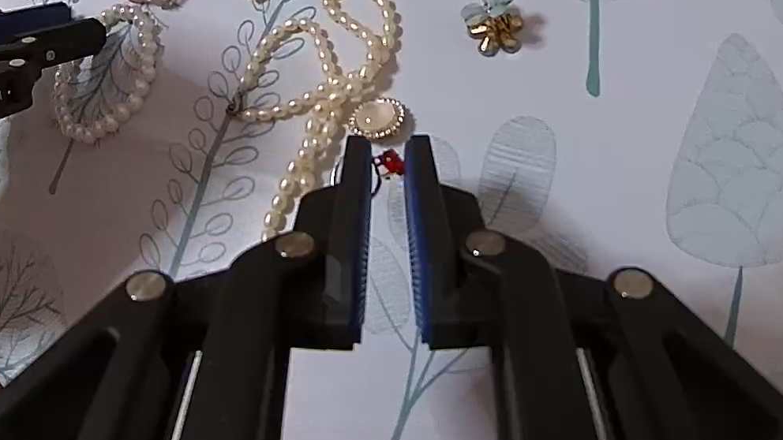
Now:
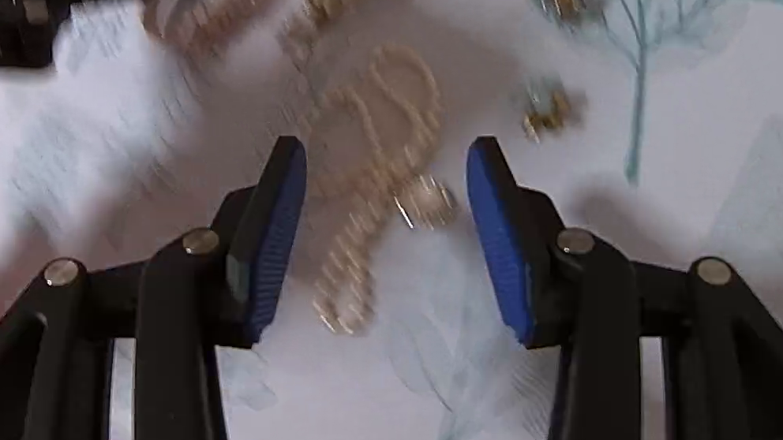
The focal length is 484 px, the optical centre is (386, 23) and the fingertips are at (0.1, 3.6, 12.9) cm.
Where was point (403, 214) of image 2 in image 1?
[356, 131]
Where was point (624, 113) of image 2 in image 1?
[580, 31]
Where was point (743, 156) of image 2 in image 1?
[705, 67]
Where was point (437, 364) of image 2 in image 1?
[397, 300]
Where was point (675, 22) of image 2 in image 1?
out of view
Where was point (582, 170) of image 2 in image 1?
[540, 81]
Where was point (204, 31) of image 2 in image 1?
out of view
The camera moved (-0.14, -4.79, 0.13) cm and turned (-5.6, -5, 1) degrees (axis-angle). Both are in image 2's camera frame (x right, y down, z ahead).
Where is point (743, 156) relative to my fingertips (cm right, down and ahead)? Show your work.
Same point in image 1: (705, 67)
Lens distortion: too large to triangulate
Estimated depth ≈ 13.5 cm
Right of the camera ≈ 12.9 cm
Down from the camera ≈ 4.8 cm
From the fingertips = (right, down, depth) − fingertips = (12.9, 4.8, 13.5) − (0.1, 3.6, 12.9) = (12.8, 1.2, 0.6) cm
If I closed now, would that point be between the fingertips? no
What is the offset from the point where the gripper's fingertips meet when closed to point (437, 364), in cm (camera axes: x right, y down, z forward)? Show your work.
Same point in image 1: (397, 300)
Lens distortion: too large to triangulate
Estimated depth ≈ 13.5 cm
Right of the camera ≈ 1.8 cm
Down from the camera ≈ 11.7 cm
From the fingertips = (right, down, depth) − fingertips = (1.8, 11.7, 13.5) − (0.1, 3.6, 12.9) = (1.7, 8.1, 0.6) cm
If I closed now, would that point be between the fingertips? no
